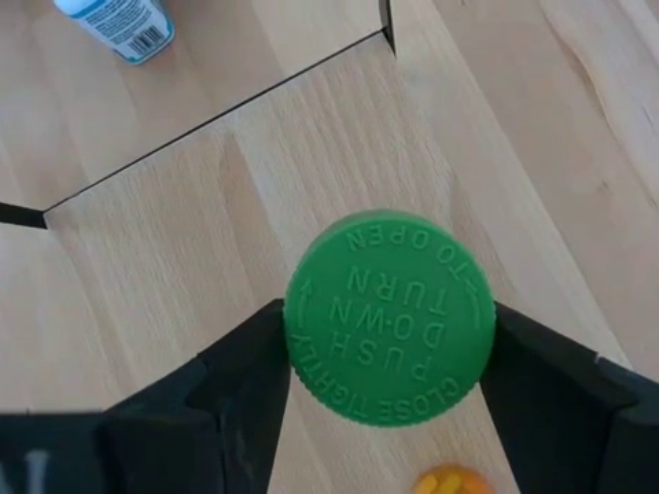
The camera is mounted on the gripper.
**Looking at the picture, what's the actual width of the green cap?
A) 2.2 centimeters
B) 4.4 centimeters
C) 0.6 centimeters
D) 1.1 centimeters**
B) 4.4 centimeters

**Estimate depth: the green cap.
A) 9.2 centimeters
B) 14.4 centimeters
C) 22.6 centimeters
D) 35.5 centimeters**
A) 9.2 centimeters

